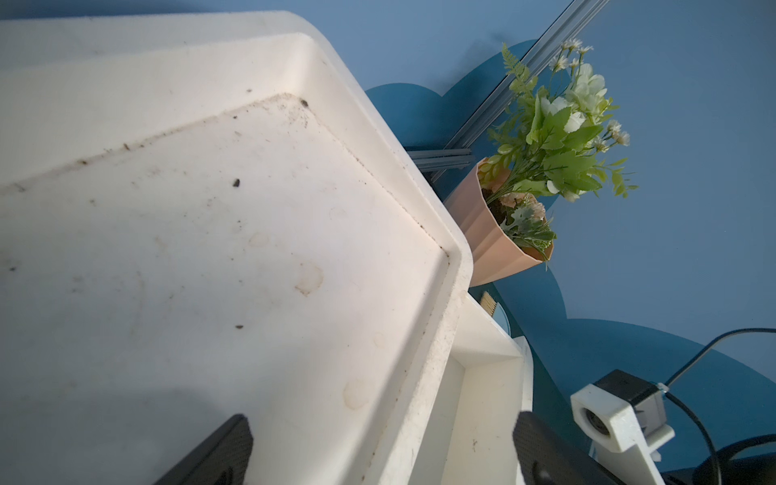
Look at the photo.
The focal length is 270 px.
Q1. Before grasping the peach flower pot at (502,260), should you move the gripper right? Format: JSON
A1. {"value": true}

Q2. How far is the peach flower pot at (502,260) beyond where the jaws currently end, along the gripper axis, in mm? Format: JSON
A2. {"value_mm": 326}

